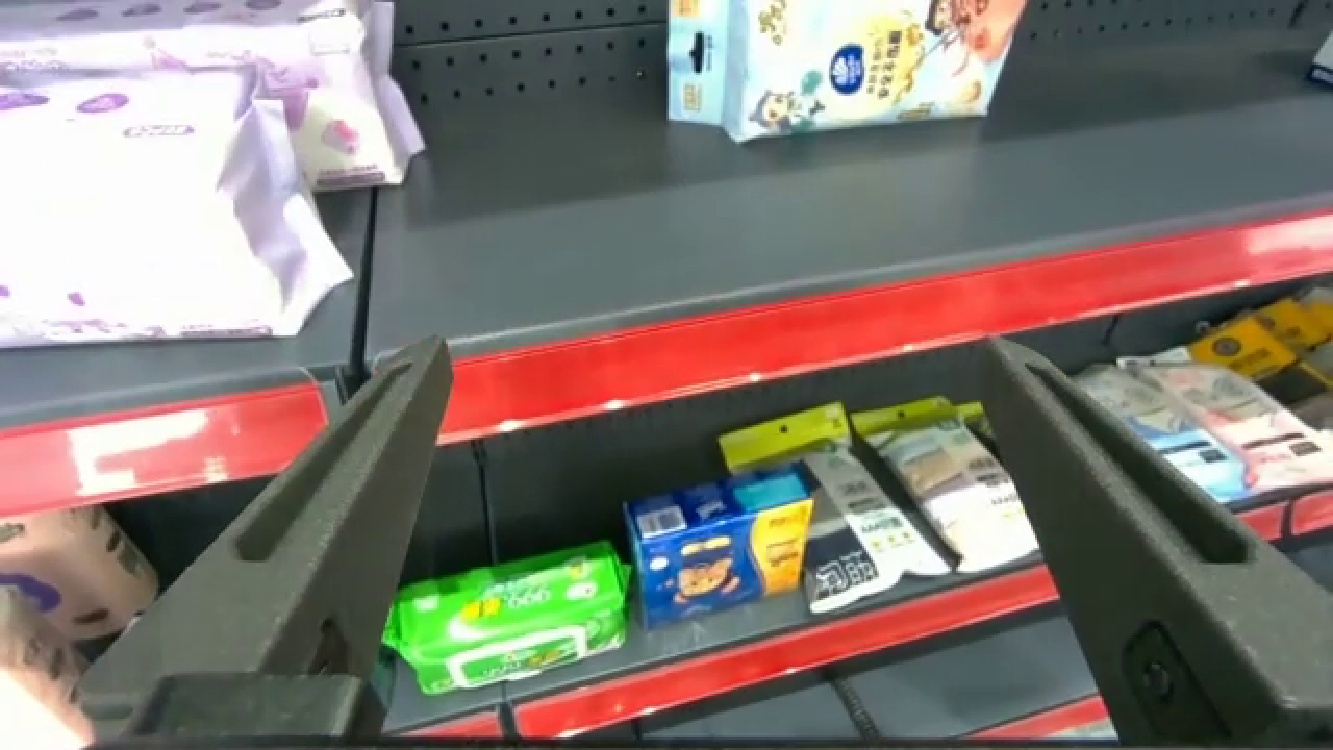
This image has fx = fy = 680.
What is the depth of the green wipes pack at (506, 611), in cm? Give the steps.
Actual span ≈ 10.5 cm
Edges: (497, 567), (522, 679)
Apparent span = √((522 − 497)² + (679 − 567)²) = 115 px
Depth = focal length × actual span ÷ apparent span = 680 × 10.5 ÷ 115 = 62.1 cm
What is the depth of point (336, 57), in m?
0.393
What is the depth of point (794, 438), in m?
0.787
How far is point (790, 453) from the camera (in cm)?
77.5
